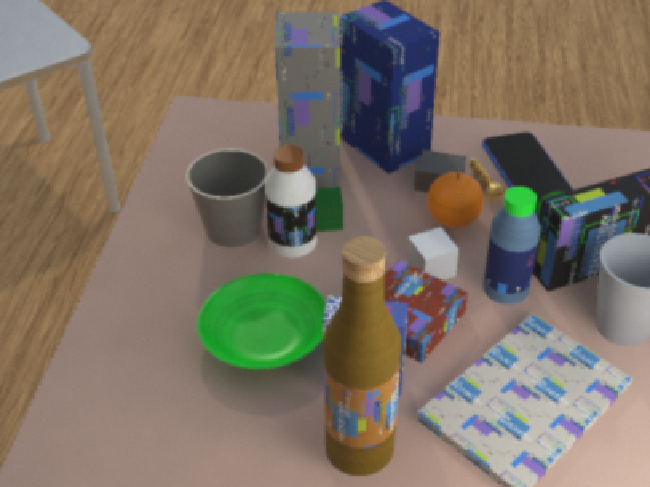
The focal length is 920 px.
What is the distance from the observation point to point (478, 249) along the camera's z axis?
98.3cm

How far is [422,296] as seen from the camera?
894 mm

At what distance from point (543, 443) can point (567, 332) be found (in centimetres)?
14.6

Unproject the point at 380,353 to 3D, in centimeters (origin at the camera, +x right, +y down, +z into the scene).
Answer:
(4.2, 8.2, 68.4)

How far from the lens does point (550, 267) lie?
0.914 metres

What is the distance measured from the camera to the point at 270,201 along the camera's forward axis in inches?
36.97

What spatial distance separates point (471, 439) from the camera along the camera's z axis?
2.589 feet

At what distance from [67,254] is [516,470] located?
5.474 feet

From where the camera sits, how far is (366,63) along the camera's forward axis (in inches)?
40.17

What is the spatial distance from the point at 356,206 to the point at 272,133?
0.175 meters

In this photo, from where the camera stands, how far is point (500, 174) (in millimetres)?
1077

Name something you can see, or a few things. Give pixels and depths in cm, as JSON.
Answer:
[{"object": "bottle", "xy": [291, 203], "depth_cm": 92.9}, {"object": "cube", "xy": [433, 253], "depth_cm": 92.5}, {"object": "bowl", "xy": [262, 321], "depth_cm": 90.6}]

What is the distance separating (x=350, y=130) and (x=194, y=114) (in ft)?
0.686

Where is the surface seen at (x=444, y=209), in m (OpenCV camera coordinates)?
(0.129, -0.036, 0.977)

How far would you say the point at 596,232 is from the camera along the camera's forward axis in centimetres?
90.0
